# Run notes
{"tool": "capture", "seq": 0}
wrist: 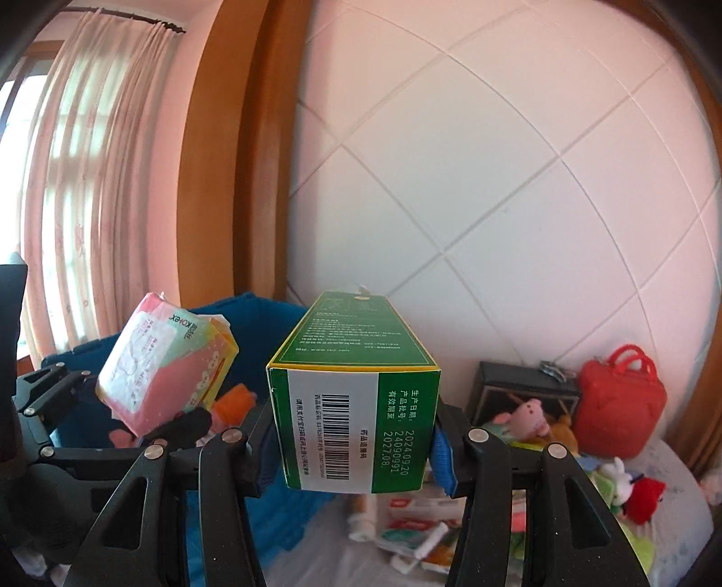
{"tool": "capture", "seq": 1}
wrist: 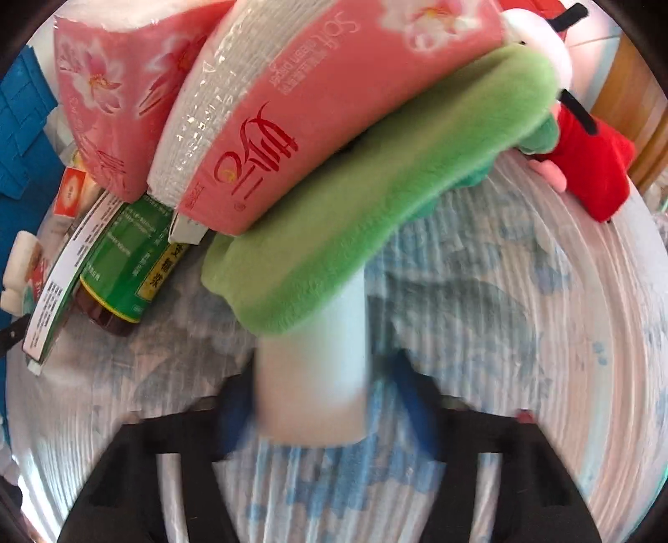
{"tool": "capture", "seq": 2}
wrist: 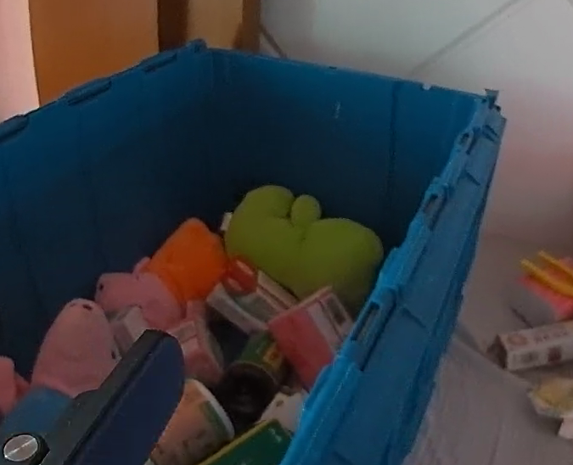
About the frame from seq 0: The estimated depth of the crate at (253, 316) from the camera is 67.6 cm.
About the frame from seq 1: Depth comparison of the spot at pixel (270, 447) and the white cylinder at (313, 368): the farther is the spot at pixel (270, 447).
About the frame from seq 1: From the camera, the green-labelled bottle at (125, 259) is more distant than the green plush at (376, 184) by 4.9 cm.
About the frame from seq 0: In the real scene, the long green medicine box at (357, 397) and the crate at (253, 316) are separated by 64.9 cm, point to point.
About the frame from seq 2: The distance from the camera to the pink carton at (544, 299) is 60.7 cm.
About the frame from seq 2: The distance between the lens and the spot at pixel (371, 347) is 23.2 cm.
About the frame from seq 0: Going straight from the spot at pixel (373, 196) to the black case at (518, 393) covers 59.8 cm.
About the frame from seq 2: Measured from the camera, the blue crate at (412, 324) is 25.6 cm away.
